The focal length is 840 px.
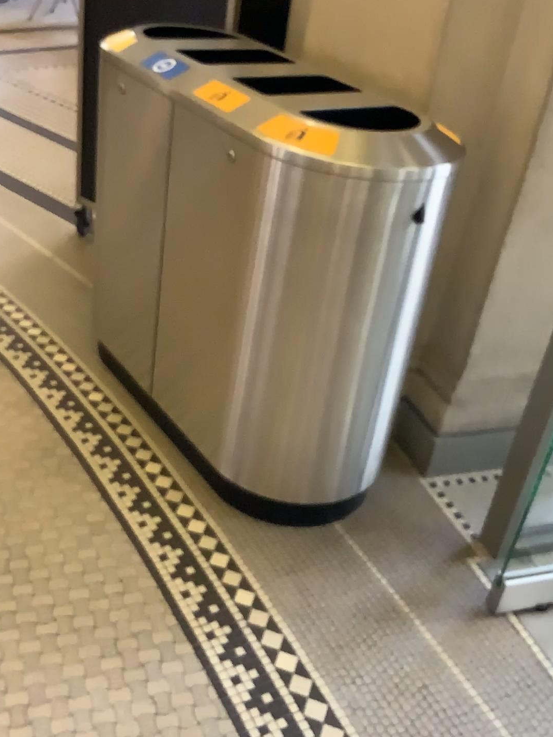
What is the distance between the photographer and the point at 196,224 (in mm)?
2016

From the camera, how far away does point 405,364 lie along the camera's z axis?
2548 millimetres

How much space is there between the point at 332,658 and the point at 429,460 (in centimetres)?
77

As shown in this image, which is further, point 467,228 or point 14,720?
point 467,228

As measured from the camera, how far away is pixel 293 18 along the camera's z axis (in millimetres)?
2456

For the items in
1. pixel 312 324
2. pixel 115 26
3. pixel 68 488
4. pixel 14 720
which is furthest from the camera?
pixel 115 26

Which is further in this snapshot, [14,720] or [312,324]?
[312,324]

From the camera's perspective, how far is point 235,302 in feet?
6.29

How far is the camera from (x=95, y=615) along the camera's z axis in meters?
1.86

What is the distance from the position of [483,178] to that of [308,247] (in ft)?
2.28

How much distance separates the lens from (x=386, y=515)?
7.57ft

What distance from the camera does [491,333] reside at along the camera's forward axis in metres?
2.34

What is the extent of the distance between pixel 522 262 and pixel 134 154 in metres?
1.07

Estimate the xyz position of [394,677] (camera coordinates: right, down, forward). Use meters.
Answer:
(0.25, 0.67, 1.84)

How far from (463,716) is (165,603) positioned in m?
0.68

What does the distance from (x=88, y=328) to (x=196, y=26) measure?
1.07 m

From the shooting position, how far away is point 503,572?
2.14 metres

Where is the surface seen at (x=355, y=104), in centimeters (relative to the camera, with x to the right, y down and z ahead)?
(19, -64, 202)

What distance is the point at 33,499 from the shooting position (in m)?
2.15

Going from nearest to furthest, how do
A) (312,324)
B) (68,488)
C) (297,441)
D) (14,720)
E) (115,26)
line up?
1. (14,720)
2. (312,324)
3. (297,441)
4. (68,488)
5. (115,26)

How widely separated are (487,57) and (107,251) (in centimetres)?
114

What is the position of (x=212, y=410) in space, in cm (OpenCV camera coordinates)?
(-16, 11, 213)

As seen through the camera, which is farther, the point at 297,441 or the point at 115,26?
the point at 115,26
